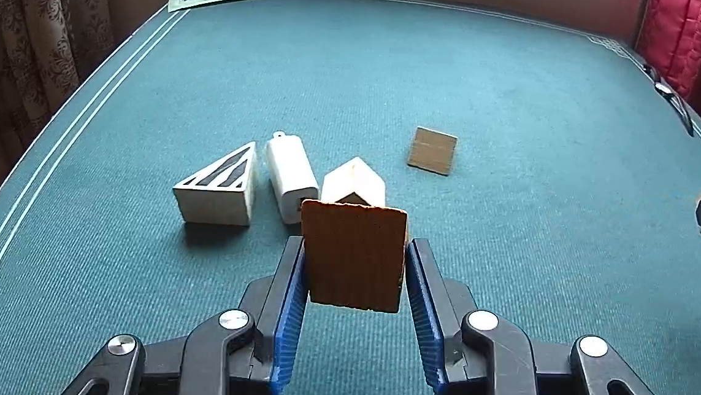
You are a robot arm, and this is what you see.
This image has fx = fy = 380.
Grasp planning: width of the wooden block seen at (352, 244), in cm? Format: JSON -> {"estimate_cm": 2.9}
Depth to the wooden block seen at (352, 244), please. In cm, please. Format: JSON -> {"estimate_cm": 10.3}
